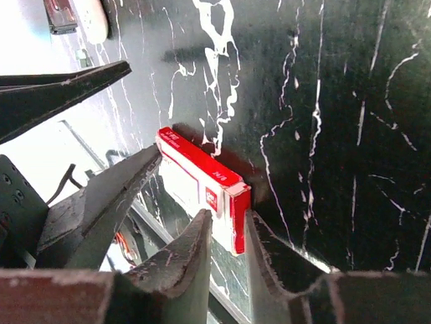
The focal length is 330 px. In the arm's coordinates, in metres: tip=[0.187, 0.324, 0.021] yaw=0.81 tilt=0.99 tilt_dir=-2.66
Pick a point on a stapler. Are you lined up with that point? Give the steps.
Stapler: pixel (67, 4)
Going straight down, the gripper lands at: (229, 218)
Gap right in the image ≈ -0.148 m
Gap up in the image ≈ 0.076 m
Image right, in the arm's axes = (cos(yaw), sin(yaw)) = (cos(0.81), sin(0.81)) = (0.689, 0.724)
Image up, in the arm's axes = (-sin(yaw), cos(yaw)) = (-0.724, 0.689)
Move = gap right × image right + gap up × image up = -0.148 × (0.689, 0.724) + 0.076 × (-0.724, 0.689) = (-0.157, -0.055) m
Goal = tip + move = (0.187, 0.324) + (-0.157, -0.055) = (0.030, 0.269) m
Length of the move = √((-0.157)² + (-0.055)²) = 0.166 m
Lined up (within 0.02 m)? 0.166 ≥ 0.02, so no
